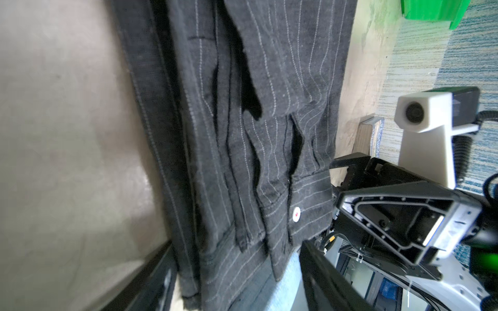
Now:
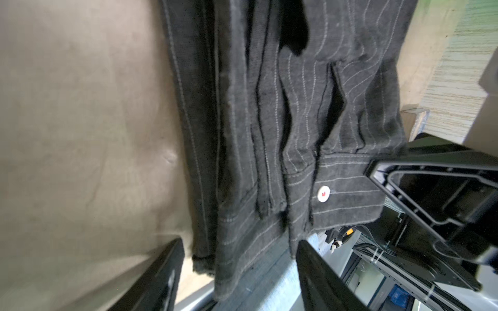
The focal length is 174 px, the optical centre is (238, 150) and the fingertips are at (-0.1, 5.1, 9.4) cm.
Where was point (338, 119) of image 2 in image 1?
[300, 152]
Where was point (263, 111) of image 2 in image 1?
[234, 160]
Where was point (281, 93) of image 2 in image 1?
[248, 143]
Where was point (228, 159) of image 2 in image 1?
[202, 219]
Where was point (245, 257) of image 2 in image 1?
[231, 288]
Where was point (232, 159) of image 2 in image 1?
[205, 218]
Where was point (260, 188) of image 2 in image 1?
[237, 225]
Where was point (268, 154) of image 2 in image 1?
[241, 195]
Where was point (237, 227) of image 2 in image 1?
[218, 266]
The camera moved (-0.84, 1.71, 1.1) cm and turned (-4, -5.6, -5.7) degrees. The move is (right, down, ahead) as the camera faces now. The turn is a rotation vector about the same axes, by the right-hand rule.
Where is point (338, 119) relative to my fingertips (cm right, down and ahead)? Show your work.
In image 1: (300, 152)
Lens distortion: small
Without the rotation = (300, 152) rotated by (4, 5.6, 5.7) degrees = (320, 147)
Parallax in y = 147 - 119 = 28 px
Pixels from centre = 147 - 150 = -3 px
Depth = (focal length * move down - pixels from centre * move ahead) / parallax = (174 * 1.71 - (-3) * 1.1) / 28 = (297.54 - (-3.3)) / 28 = 300.84 / 28 = 10.7 cm
Right of the camera = (x - centre x) * depth / focal length = (338 - 238) * 10.7 / 174 = 6.1 cm
Down from the camera = (y - centre y) * depth / focal length = (119 - 150) * 10.7 / 174 = -1.9 cm
From the fingertips = (right, down, depth) - fingertips = (6.1, -1.9, 10.7) - (-0.1, 5.1, 9.4) = (6.2, -7.0, 1.3) cm
Would the fingertips close on that exact spot? no
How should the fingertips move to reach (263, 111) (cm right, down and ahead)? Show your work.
In image 1: (234, 160)
Lens distortion: small, but non-square pixels can throw off triangulation
Estimated depth ~ 8.5 cm
Right of the camera = (x - centre x) * depth / focal length = (263 - 238) * 8.5 / 174 = 1.2 cm
Down from the camera = (y - centre y) * depth / focal length = (111 - 150) * 8.5 / 174 = -1.9 cm
From the fingertips = (right, down, depth) - fingertips = (1.2, -1.9, 8.5) - (-0.1, 5.1, 9.4) = (1.3, -7.0, -0.9) cm
Would the fingertips close on that exact spot? no
